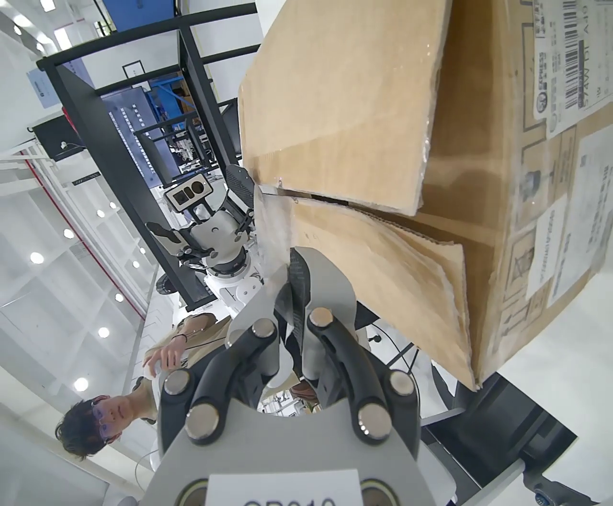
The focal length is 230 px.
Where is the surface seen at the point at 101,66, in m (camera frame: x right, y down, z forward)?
(-2.131, -1.958, 2.257)

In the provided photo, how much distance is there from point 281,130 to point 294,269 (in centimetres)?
12.5

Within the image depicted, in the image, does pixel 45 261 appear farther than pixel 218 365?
Yes

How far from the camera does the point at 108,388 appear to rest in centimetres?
345.2

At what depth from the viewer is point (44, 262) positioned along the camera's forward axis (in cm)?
329.6

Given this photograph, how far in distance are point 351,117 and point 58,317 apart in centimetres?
481.6

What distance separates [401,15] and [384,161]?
4.5 centimetres

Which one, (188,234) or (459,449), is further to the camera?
(459,449)

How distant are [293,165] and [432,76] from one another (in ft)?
0.393

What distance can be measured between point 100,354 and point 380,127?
506.6cm

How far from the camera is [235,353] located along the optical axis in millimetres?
75

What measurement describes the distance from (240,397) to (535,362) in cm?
36.9

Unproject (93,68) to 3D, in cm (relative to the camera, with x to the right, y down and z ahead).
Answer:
(-219.9, -193.1, 223.1)

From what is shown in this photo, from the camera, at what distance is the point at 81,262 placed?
3.977m

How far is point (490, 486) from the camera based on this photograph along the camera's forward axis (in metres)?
0.538

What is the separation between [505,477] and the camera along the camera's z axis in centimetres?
55.7

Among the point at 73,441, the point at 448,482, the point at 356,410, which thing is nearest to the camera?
the point at 356,410

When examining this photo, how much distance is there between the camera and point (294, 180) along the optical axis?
0.177m

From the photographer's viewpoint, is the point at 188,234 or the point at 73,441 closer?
the point at 188,234

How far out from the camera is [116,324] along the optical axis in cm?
413.0

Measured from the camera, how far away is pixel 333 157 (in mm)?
119

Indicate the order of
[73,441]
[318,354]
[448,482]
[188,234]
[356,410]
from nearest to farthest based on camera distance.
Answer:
[356,410] → [318,354] → [188,234] → [448,482] → [73,441]

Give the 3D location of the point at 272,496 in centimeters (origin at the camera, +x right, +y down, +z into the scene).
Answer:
(-0.6, 4.9, 4.4)
